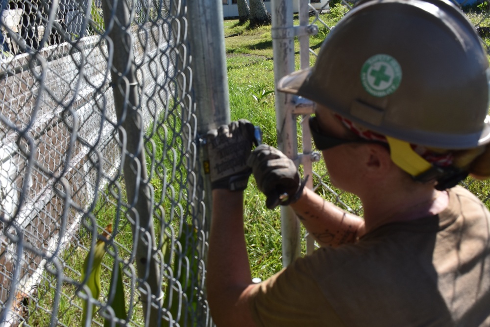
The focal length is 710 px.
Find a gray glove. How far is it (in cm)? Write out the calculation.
Position in the image: (230, 155)
Edges: (224, 188), (235, 121)
Size in pixels = sqrt((235 - 224)^2 + (188 - 121)^2) = 68 px
True size ≈ 10.8 cm
Distance = focal length * true size / size in pixels = 710 * 10.8 / 68 = 112.8 cm
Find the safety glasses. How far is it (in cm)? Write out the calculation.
Position in the image: (331, 140)
Edges: (311, 133), (386, 145)
Size in pixels = sqrt((386 - 311)^2 + (145 - 133)^2) = 76 px
True size ≈ 11.6 cm
Distance = focal length * true size / size in pixels = 710 * 11.6 / 76 = 108.4 cm
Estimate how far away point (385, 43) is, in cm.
98.6
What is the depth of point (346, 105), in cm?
102.9
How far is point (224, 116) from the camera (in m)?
1.14
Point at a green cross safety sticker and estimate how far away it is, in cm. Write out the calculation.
Position in the image: (380, 75)
Edges: (373, 95), (389, 55)
Size in pixels = sqrt((389 - 373)^2 + (95 - 55)^2) = 43 px
True size ≈ 6.0 cm
Distance = focal length * true size / size in pixels = 710 * 6.0 / 43 = 99.1 cm
